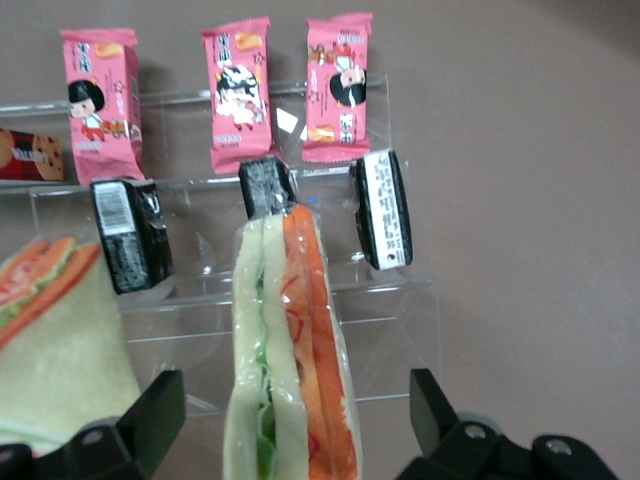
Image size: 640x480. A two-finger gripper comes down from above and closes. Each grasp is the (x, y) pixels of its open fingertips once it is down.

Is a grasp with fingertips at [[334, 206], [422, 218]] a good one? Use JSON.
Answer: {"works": true}

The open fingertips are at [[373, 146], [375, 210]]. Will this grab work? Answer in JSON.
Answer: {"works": false, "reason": "finger_hits_object"}

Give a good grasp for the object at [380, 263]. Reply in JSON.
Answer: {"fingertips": [[341, 224], [415, 213]]}

